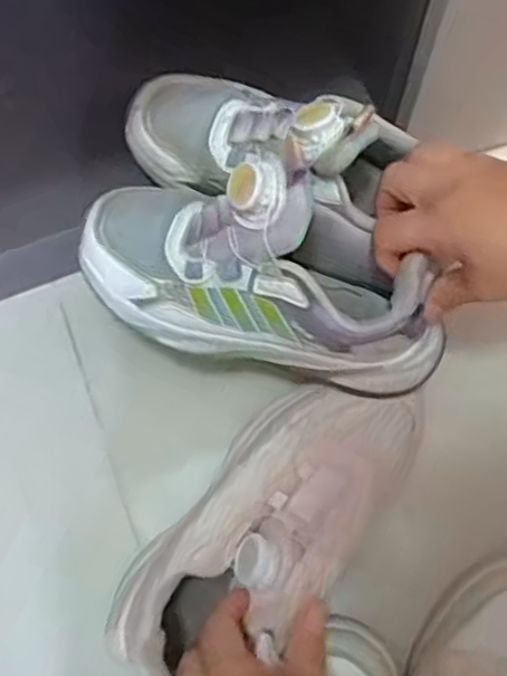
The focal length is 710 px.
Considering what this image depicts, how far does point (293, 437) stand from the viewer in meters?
0.466

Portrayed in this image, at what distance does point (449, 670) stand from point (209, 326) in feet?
0.808

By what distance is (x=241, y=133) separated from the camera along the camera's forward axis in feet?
1.461

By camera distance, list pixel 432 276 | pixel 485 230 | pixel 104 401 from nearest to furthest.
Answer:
pixel 485 230, pixel 432 276, pixel 104 401

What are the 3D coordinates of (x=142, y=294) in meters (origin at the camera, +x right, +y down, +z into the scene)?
(-0.069, -0.030, 0.447)

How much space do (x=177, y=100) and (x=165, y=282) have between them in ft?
0.408

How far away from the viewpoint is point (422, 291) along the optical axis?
40.1 cm

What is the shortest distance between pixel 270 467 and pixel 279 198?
6.91 inches

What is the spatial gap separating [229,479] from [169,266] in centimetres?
13.9

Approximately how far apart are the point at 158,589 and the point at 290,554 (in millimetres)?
78

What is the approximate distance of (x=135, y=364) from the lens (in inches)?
22.23

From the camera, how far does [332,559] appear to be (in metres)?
0.427

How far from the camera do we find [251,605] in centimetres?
43.5

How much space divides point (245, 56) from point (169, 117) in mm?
180

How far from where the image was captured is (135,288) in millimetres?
447

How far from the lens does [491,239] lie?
36.5 centimetres

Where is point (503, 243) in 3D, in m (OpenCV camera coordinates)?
(0.131, -0.051, 0.363)

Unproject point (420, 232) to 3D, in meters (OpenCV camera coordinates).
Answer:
(0.093, -0.060, 0.388)

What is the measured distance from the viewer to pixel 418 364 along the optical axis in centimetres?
45.0

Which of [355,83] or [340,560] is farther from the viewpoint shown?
[355,83]

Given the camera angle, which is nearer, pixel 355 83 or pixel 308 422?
pixel 308 422

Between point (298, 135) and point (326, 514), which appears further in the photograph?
point (326, 514)

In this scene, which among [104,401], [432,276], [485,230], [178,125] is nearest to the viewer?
[485,230]
